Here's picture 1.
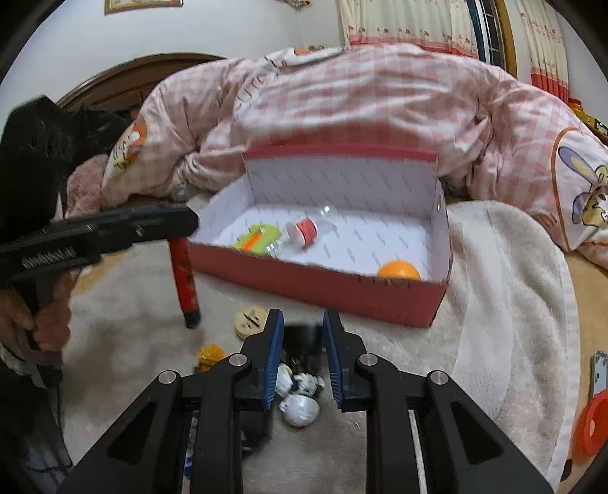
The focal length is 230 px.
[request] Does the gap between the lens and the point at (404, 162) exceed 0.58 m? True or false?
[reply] False.
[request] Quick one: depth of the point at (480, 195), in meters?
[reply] 0.301
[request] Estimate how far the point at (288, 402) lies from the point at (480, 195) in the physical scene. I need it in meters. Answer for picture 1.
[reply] 0.400
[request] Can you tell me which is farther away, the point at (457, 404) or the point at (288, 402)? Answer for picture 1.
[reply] point at (288, 402)
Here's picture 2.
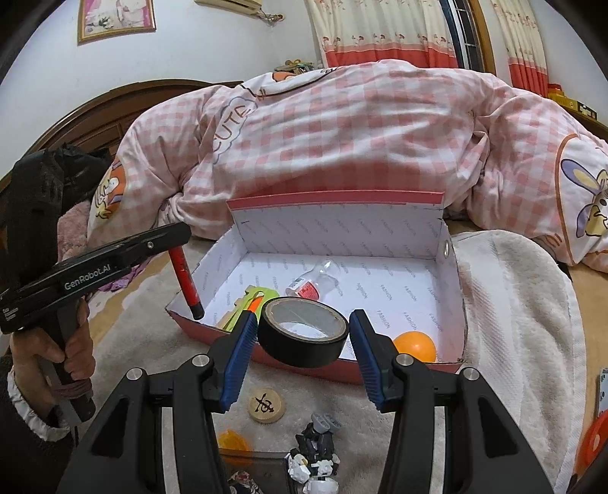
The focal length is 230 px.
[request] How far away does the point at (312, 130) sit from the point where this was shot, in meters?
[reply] 0.260
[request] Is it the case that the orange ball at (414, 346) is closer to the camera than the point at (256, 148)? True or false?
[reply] True.
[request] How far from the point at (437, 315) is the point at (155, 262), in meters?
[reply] 0.537
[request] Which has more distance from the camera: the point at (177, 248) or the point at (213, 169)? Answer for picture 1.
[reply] point at (213, 169)
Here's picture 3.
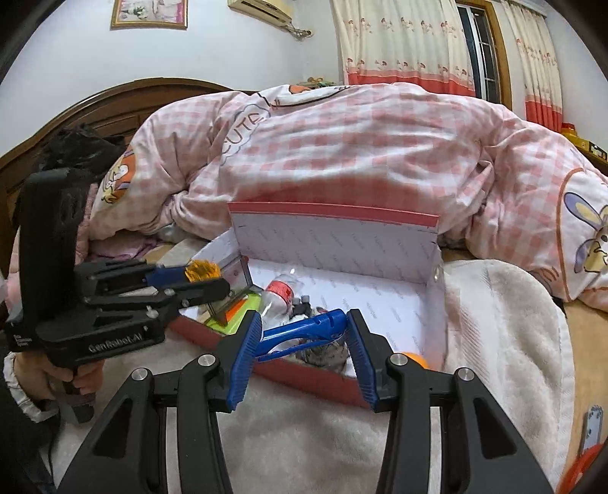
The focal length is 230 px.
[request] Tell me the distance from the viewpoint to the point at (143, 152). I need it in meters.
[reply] 0.377
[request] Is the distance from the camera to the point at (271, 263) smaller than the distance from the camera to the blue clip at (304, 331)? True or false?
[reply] False.
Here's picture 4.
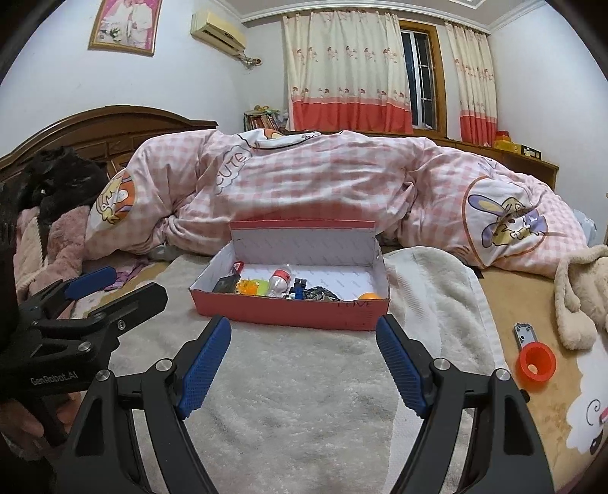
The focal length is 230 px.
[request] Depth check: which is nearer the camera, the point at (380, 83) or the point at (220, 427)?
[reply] point at (220, 427)
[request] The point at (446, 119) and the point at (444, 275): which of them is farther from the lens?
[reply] point at (446, 119)
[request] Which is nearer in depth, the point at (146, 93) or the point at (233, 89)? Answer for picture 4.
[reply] point at (146, 93)
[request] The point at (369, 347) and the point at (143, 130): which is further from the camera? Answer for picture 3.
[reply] point at (143, 130)
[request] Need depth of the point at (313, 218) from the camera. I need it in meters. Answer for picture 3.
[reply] 0.275
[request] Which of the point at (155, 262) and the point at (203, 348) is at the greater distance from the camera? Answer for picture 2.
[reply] point at (155, 262)
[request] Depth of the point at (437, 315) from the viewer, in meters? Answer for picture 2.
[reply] 0.199
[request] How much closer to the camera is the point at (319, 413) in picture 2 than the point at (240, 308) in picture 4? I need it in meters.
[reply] 0.151
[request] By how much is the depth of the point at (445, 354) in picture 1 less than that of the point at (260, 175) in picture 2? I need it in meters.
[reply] 0.153
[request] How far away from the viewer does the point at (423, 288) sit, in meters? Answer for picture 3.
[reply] 0.252
